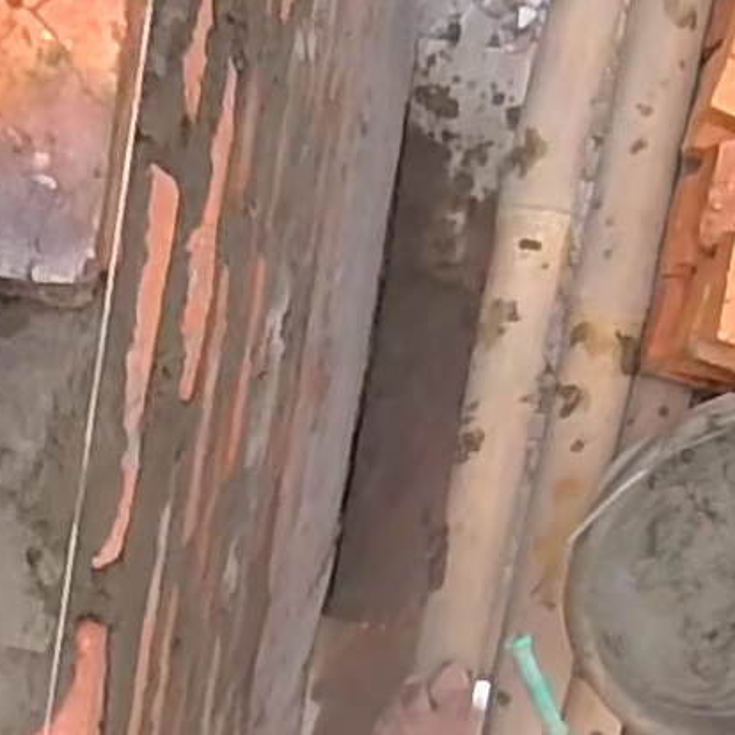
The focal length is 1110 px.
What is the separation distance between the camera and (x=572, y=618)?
0.78 metres

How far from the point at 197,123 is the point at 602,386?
0.56 m

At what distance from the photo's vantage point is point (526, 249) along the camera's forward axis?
3.178 feet

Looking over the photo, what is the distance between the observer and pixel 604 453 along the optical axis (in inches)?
38.15

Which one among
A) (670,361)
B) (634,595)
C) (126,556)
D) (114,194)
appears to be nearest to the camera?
(114,194)

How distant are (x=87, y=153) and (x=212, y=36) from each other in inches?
5.78

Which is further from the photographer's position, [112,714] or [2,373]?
[112,714]

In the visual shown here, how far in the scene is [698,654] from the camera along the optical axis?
826 mm

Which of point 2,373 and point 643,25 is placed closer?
point 2,373

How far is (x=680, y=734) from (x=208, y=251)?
528 mm

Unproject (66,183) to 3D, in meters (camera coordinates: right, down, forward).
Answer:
(-0.092, -0.056, 0.368)

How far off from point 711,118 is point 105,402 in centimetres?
58.8

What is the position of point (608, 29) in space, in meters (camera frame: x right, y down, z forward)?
(0.210, -0.290, 0.986)

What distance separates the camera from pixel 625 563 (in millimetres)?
802

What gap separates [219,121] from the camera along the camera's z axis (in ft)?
1.73

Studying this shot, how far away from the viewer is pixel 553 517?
968 mm

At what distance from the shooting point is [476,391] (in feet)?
3.25

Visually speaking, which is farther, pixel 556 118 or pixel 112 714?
pixel 556 118

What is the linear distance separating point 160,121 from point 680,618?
1.882 feet

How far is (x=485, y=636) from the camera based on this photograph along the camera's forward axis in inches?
37.98

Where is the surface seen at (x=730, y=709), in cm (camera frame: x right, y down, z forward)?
(29.1, 27.3, 83.8)

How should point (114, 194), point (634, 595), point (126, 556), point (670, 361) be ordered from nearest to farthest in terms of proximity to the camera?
point (114, 194), point (126, 556), point (634, 595), point (670, 361)

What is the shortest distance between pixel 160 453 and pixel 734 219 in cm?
51.5
